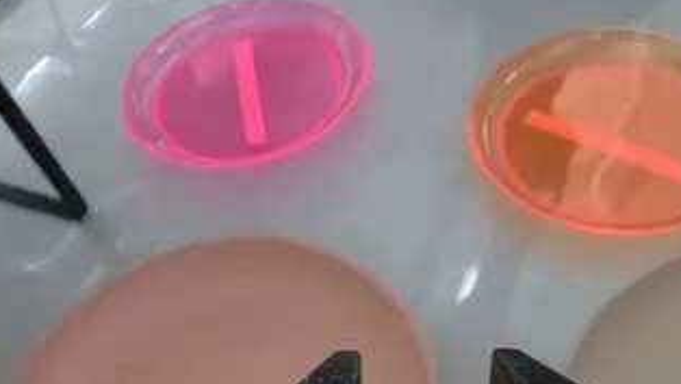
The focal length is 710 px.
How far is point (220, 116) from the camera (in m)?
0.438
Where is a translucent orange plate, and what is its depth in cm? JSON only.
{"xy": [621, 122], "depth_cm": 39.6}
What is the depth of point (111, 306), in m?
0.342
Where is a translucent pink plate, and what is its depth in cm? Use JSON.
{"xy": [243, 85], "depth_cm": 45.2}
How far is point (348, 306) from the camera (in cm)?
33.4
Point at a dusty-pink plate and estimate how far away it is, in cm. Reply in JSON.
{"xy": [191, 341], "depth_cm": 34.0}
